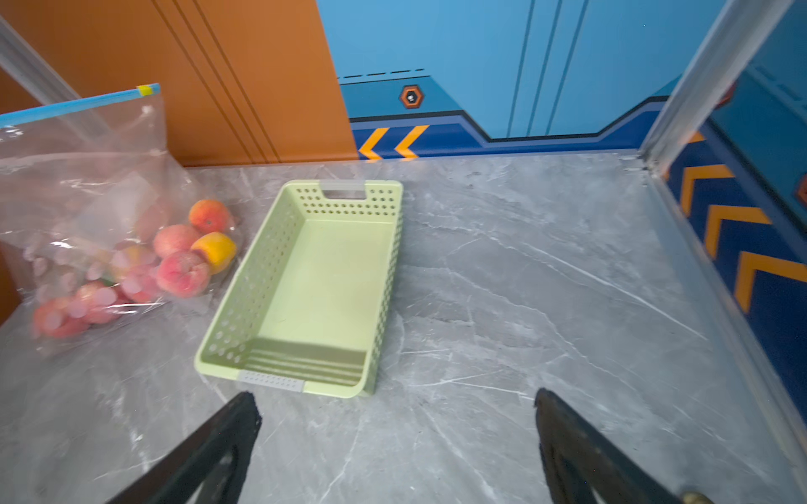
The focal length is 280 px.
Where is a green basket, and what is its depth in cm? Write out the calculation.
Pixel: (295, 333)
Edge pixels: (282, 388), (318, 180)
Apparent size = √((318 - 282)² + (388 - 180)²) = 211 px
Physical size ≈ 29.9 cm
Depth = focal length × physical size / apparent size = 280 × 29.9 / 211 = 39.7 cm
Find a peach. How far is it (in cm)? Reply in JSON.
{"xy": [183, 274], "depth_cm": 42.2}
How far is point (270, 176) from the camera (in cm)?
64.2
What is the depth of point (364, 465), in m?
0.32
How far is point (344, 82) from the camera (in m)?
0.53
